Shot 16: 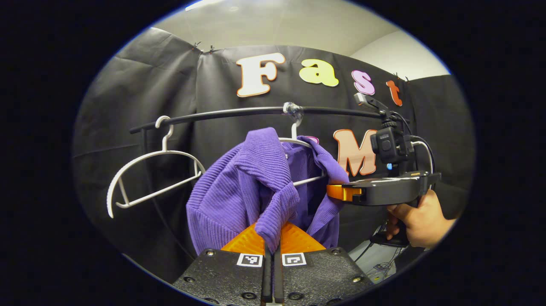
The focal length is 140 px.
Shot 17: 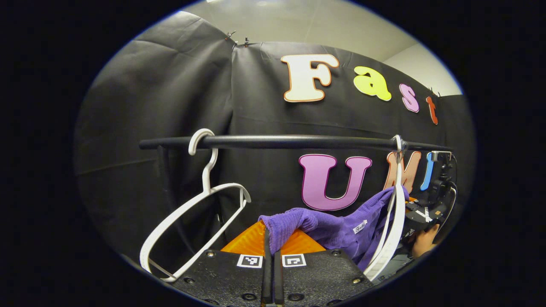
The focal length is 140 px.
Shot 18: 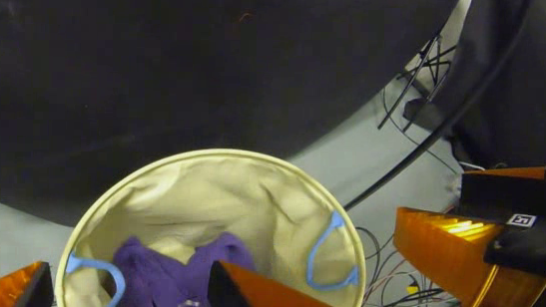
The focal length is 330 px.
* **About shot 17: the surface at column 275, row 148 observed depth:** 14.3 cm.
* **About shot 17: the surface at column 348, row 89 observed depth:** 45.6 cm.
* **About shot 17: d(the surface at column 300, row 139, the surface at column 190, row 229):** 47.5 cm.
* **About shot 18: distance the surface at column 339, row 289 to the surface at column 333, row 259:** 4.7 cm.
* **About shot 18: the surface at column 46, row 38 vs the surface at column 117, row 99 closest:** The surface at column 46, row 38.
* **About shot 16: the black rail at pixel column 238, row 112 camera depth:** 24.3 cm.
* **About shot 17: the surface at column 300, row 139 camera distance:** 14.1 cm.
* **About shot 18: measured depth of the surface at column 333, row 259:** 39.5 cm.
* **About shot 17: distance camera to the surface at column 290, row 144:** 14.1 cm.
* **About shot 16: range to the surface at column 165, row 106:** 38.6 cm.
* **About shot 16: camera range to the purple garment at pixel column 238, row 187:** 13.5 cm.
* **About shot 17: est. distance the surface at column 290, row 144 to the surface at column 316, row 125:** 39.0 cm.
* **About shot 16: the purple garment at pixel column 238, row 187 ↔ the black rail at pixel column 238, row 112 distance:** 17.2 cm.
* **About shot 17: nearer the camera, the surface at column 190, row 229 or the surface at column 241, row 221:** The surface at column 190, row 229.
